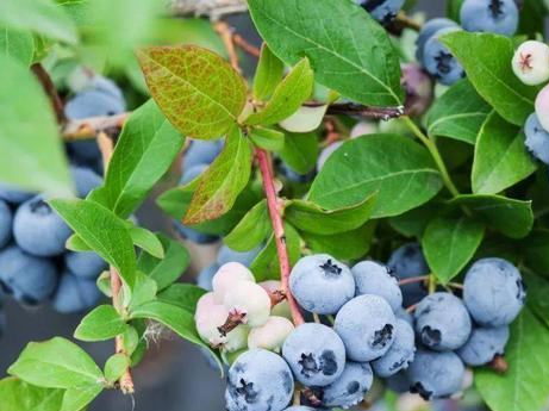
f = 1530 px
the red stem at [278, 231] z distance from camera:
34.6 centimetres
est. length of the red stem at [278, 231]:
4.1 centimetres
